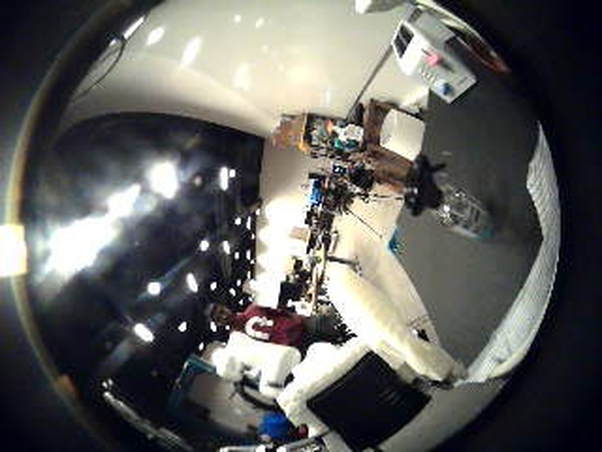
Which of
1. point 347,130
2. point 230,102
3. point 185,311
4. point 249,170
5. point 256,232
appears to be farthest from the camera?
point 256,232

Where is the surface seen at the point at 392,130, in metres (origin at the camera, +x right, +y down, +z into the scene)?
(0.596, -0.596, 0.711)

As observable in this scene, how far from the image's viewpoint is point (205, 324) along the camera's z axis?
373.4 cm

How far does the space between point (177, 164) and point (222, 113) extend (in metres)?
1.496

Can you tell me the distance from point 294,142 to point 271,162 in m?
4.327

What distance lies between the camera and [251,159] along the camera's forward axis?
5176mm

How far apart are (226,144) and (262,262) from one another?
5496mm

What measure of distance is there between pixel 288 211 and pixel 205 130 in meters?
4.243

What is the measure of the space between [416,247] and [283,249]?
20.846 ft

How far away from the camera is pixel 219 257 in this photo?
4.470 m

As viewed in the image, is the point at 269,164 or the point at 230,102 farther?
the point at 269,164

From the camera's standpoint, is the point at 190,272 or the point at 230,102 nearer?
the point at 230,102

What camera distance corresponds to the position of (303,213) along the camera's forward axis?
19.442 feet

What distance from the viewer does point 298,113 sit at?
1.822 metres

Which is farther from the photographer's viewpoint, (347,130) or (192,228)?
(192,228)

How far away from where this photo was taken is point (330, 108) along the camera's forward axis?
138.3cm

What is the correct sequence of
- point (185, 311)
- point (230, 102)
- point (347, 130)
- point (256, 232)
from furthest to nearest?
point (256, 232) > point (185, 311) > point (230, 102) > point (347, 130)

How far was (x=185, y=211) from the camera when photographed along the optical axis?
2875 millimetres

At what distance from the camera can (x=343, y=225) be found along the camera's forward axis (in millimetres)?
4147

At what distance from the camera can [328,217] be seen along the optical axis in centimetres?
548.2

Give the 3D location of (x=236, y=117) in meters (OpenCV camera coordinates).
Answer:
(-1.357, -2.246, 2.427)

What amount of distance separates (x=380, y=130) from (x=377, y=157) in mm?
221

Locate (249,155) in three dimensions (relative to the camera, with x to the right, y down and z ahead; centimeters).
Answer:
(-195.6, -262.3, 501.6)
